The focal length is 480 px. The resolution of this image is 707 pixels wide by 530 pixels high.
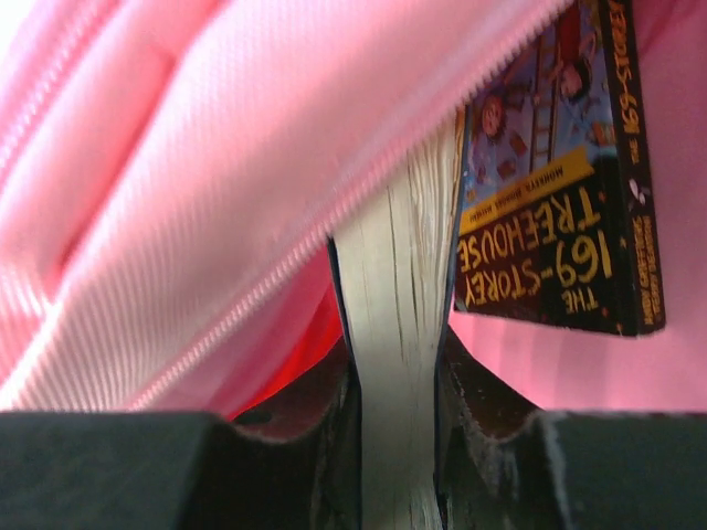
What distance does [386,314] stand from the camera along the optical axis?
0.098 meters

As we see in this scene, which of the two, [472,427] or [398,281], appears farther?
[398,281]

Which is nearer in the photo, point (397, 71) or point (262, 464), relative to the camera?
point (262, 464)

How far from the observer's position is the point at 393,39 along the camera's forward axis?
0.279ft

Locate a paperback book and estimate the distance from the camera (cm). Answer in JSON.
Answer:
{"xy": [393, 277], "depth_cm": 9.6}

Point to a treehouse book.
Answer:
[560, 221]

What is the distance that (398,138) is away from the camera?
89 millimetres

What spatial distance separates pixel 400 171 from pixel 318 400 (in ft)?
0.147

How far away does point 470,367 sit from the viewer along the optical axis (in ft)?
0.327

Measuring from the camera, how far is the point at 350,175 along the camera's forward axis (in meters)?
0.092

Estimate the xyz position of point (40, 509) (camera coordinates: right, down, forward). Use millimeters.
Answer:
(-20, 16, 33)

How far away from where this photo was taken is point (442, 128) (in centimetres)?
9.0

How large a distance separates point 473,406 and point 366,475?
0.042 meters

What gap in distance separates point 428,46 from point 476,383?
6.4 cm

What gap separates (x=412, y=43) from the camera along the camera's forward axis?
3.37 inches

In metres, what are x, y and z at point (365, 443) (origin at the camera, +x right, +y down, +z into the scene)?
(0.003, 0.040, 0.105)

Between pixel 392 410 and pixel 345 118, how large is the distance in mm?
62

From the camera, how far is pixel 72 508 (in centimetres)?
3.2

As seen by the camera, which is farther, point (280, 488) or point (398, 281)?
point (398, 281)

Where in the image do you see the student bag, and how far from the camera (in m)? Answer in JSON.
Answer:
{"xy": [206, 166], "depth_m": 0.092}
